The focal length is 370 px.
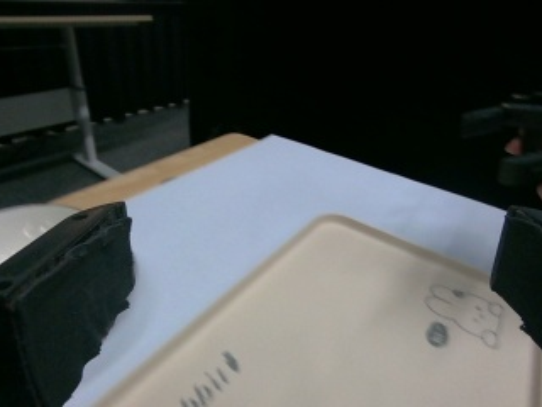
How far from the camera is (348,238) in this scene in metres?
0.463

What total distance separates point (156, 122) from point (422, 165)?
6.032 feet

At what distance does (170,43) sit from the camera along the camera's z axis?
246.8 centimetres

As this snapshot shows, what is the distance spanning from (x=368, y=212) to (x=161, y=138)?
191.7 centimetres

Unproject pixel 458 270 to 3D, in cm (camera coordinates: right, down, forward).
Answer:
(21.5, 7.7, 41.7)

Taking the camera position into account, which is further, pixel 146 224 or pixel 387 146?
pixel 387 146

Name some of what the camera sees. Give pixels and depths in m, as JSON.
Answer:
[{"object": "tray", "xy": [359, 312], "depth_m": 0.356}]

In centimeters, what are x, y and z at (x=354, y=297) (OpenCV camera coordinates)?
(8.6, 9.6, 37.4)

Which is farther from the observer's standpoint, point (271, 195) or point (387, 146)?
point (387, 146)

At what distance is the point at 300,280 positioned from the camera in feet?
1.272

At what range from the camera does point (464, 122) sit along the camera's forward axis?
0.372 m

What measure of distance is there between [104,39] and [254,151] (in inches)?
74.36

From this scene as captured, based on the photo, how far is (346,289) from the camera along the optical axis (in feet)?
1.255

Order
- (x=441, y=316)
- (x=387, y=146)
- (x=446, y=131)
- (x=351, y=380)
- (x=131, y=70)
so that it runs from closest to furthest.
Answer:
(x=351, y=380) → (x=441, y=316) → (x=446, y=131) → (x=387, y=146) → (x=131, y=70)

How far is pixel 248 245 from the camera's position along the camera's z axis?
0.438 m

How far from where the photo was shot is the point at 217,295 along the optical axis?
36.3cm

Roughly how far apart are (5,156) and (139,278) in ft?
6.401

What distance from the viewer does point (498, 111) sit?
0.358 metres
